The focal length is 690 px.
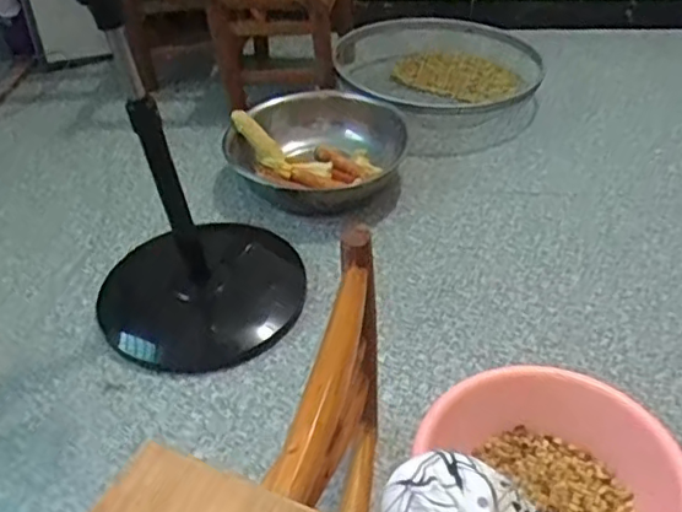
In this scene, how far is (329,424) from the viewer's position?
1.936 ft

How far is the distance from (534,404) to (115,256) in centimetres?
80.1

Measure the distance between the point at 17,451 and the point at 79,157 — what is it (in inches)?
29.85

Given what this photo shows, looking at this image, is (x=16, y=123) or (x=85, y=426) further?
(x=16, y=123)

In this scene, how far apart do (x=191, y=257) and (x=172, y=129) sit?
0.553 metres

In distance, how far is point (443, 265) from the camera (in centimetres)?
124.2

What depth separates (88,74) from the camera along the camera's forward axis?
176.2 cm

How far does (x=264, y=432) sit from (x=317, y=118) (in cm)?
72.4

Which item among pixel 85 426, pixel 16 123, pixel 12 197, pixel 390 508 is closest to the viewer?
pixel 390 508

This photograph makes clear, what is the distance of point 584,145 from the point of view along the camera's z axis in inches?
59.10

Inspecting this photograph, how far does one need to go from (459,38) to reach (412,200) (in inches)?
20.71

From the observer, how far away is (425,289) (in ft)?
3.943

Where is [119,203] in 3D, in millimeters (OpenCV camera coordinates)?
(-451, -107, 1416)

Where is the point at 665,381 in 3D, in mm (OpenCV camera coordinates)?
(490, 189, 1045)

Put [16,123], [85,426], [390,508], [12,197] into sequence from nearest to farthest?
[390,508]
[85,426]
[12,197]
[16,123]

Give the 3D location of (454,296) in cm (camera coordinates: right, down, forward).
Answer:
(19.4, 6.9, 118.5)

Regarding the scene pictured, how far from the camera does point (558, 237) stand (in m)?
1.295

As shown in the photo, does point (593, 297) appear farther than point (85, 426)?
Yes

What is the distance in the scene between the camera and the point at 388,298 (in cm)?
118.2

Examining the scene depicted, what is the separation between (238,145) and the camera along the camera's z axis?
1.404m

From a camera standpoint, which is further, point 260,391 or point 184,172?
point 184,172

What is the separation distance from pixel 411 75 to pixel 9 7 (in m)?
1.061

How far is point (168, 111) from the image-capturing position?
168.5 centimetres
